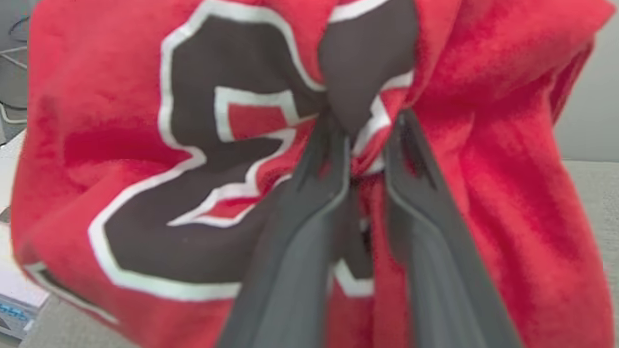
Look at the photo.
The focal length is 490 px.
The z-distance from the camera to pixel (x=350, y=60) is 9 centimetres.
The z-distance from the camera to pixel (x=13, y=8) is 148 centimetres.
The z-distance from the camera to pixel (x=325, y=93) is 10 centimetres.
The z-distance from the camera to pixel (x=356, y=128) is 10 centimetres.
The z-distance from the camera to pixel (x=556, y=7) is 10 centimetres.
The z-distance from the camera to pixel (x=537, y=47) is 10 centimetres.
